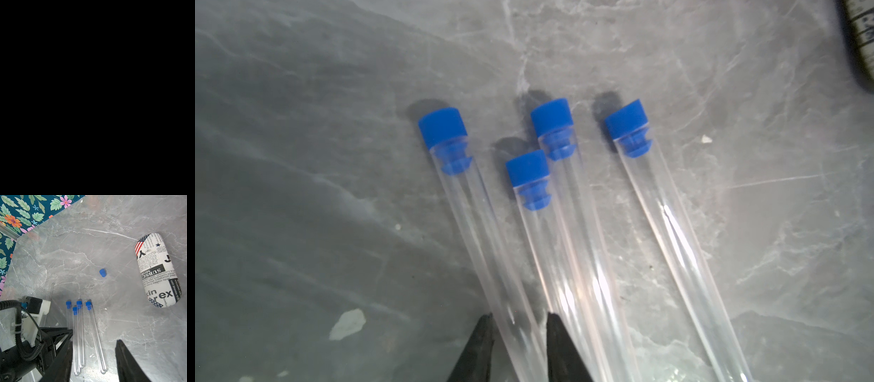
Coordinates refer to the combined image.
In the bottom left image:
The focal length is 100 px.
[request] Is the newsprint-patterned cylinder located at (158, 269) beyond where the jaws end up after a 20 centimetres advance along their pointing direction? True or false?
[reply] false
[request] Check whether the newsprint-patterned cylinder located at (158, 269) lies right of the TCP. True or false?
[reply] true
